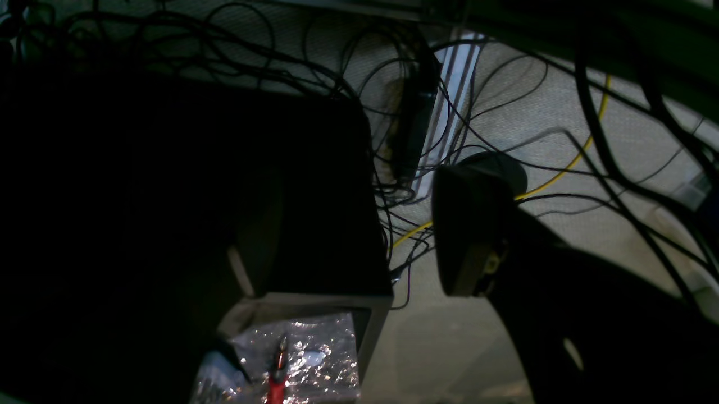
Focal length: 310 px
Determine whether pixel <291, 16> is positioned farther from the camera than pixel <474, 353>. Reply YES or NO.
NO
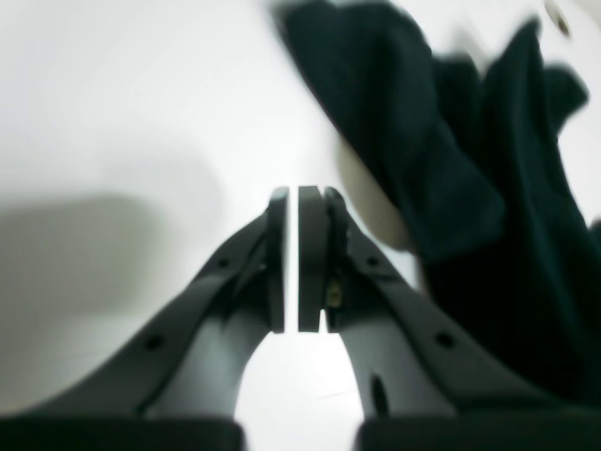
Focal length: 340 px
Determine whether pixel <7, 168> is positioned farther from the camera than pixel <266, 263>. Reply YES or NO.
YES
